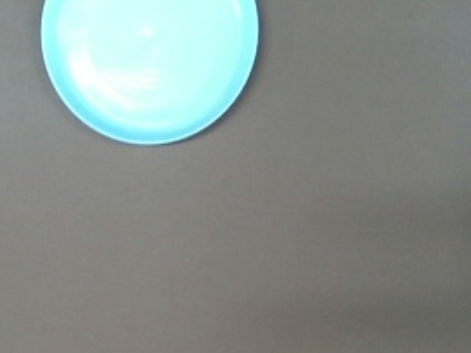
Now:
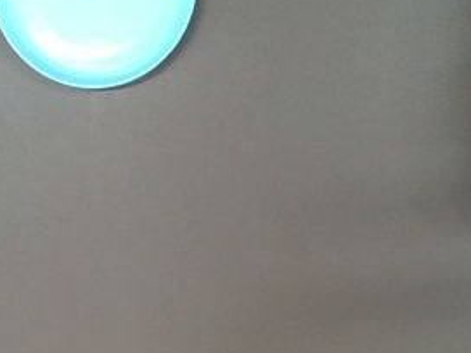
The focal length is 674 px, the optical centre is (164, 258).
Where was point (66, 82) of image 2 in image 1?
[110, 134]
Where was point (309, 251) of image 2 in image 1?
[347, 329]
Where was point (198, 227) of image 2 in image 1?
[234, 293]
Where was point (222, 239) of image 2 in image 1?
[258, 308]
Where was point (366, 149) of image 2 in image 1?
[417, 229]
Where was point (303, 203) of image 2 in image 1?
[346, 279]
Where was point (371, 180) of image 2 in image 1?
[419, 262]
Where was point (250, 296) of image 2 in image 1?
out of view
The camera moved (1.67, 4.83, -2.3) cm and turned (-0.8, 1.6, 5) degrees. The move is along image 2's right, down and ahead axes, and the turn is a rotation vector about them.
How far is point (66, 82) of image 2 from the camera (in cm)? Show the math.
In image 1: (110, 134)
Lens distortion: small
Without the rotation = (110, 134) rotated by (0.8, -1.6, -5) degrees = (80, 130)
Parallax in y = 130 - 82 = 48 px
Pixels from centre = 130 - 258 = -128 px
Depth = (focal length * move down - pixels from centre * move ahead) / parallax = (674 * 4.83 - (-128) * (-2.3)) / 48 = (3255.42 - 294.4) / 48 = 2961.02 / 48 = 61.7 cm
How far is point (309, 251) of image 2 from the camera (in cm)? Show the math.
In image 1: (347, 329)
Lens distortion: small
Without the rotation = (347, 329) rotated by (0.8, -1.6, -5) degrees = (332, 304)
Parallax in y = 304 - 251 = 53 px
Pixels from centre = 304 - 258 = 46 px
Depth = (focal length * move down - pixels from centre * move ahead) / parallax = (674 * 4.83 - 46 * (-2.3)) / 53 = (3255.42 - (-105.8)) / 53 = 3361.22 / 53 = 63.4 cm
